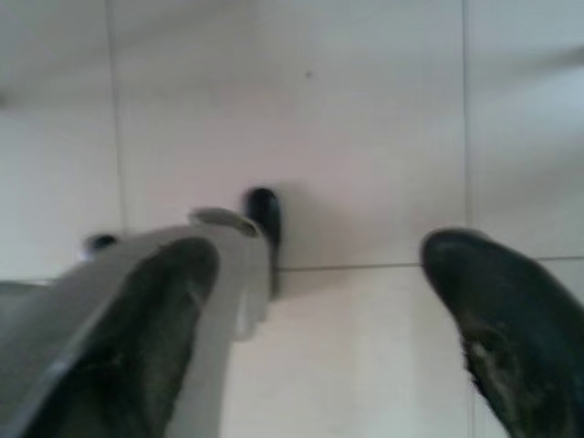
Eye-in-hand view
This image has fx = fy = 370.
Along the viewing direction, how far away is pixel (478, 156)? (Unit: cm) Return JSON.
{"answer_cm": 59.4}
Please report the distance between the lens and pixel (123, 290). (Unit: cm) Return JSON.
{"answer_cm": 7.1}
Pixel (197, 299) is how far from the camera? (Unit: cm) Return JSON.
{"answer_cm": 9.0}
